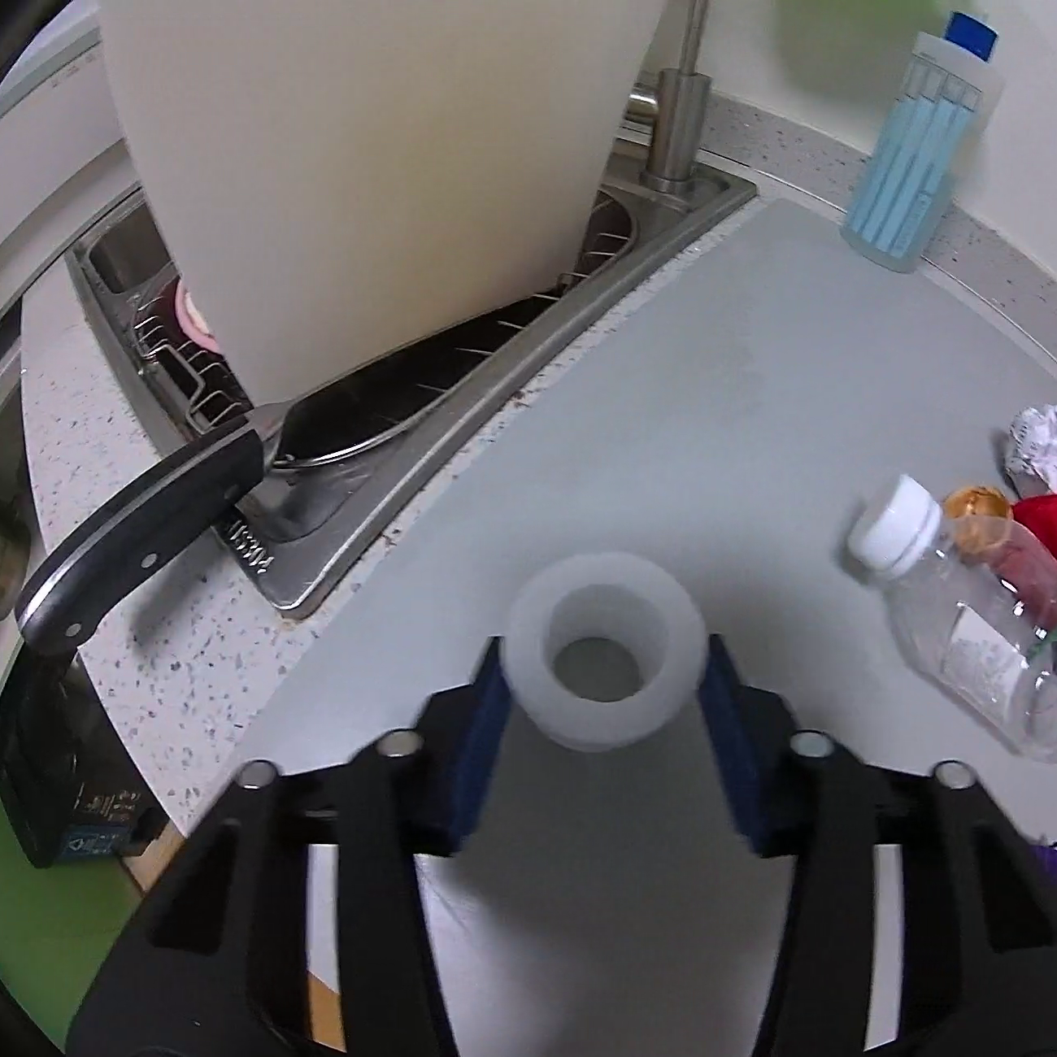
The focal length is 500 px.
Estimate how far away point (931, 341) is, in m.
0.244
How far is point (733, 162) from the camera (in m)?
0.334
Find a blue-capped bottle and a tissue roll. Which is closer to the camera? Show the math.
Blue-capped bottle: pixel (893, 237), depth ≈ 25.4 cm
Tissue roll: pixel (622, 600), depth ≈ 11.6 cm
Comparison: 11.6 < 25.4
Closer to the camera: tissue roll
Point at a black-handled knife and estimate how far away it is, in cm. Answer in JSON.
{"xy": [184, 493], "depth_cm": 12.2}
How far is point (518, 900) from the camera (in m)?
0.111
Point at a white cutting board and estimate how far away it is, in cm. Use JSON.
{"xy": [359, 177], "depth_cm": 11.6}
